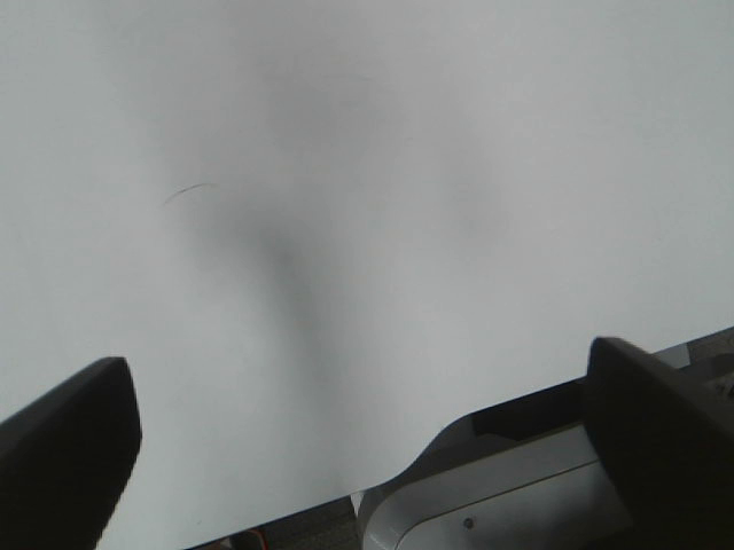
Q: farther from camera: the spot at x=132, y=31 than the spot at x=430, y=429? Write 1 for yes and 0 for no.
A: 0
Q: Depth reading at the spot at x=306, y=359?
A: Around 30.8cm.
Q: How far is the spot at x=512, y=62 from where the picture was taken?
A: Around 30.3cm.
